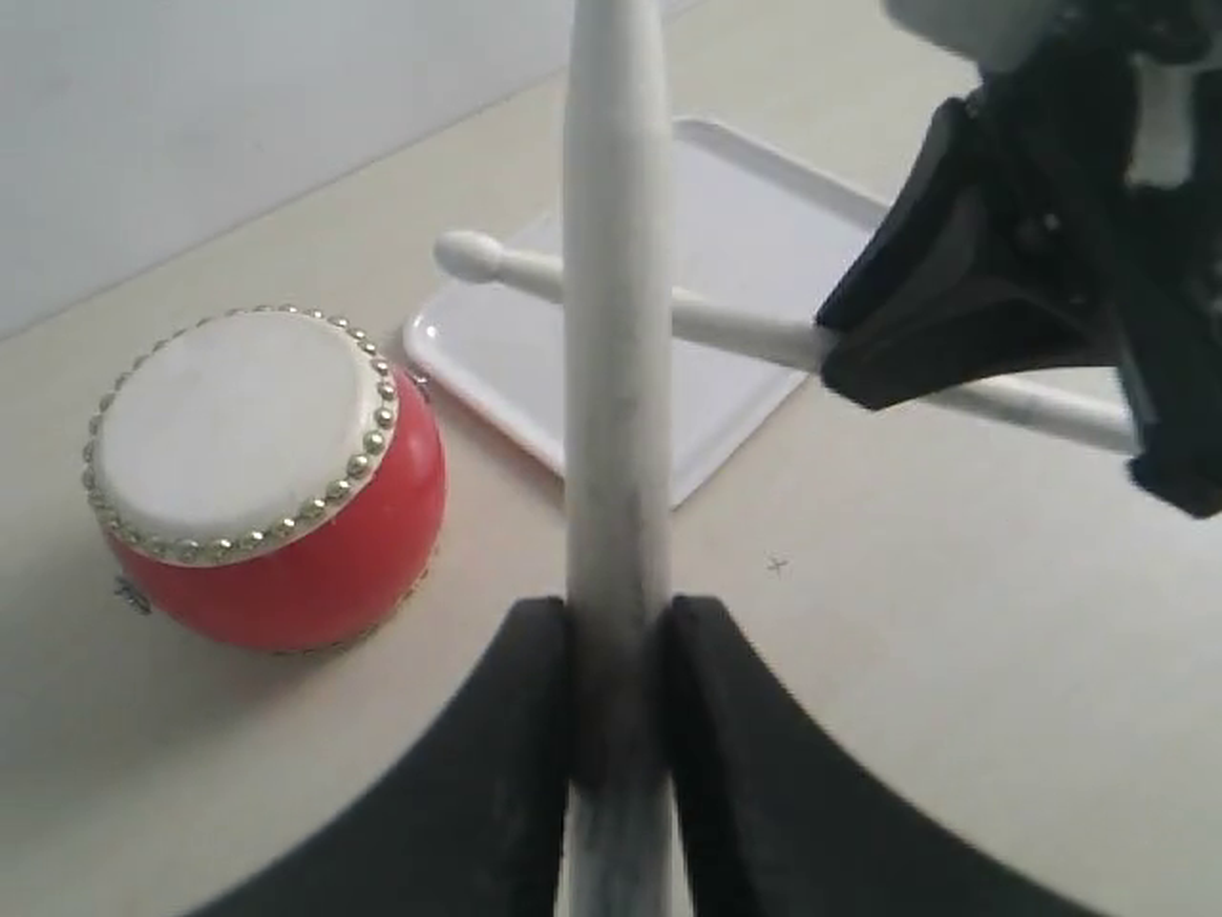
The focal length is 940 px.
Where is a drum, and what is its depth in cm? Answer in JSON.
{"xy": [264, 463], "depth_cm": 35.7}
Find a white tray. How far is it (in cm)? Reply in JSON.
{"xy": [774, 230], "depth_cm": 56.0}
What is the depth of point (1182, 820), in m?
0.353
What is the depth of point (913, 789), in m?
0.368
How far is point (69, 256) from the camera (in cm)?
54.7
